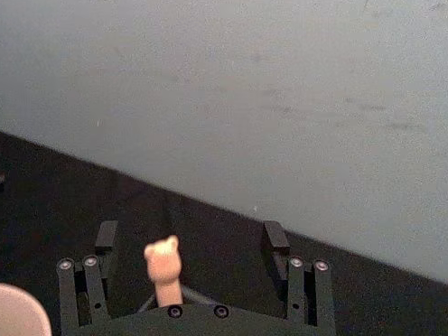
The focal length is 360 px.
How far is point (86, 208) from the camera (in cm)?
50.5
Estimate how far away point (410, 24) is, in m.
0.344
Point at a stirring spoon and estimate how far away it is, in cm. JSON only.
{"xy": [163, 267], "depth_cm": 19.0}
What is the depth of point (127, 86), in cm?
55.6
